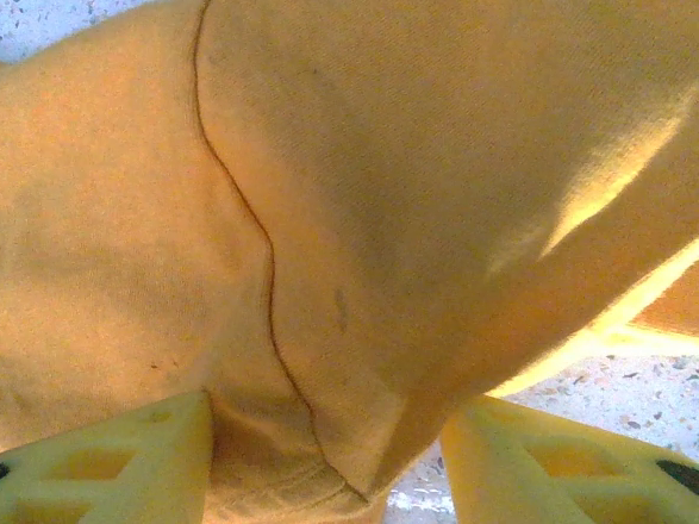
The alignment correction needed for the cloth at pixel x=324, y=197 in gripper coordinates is 0.1 cm to the left and 4.0 cm up.
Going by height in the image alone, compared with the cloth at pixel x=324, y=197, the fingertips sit lower.
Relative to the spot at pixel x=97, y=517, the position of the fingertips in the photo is higher.
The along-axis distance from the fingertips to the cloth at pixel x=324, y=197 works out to 1.7 cm.
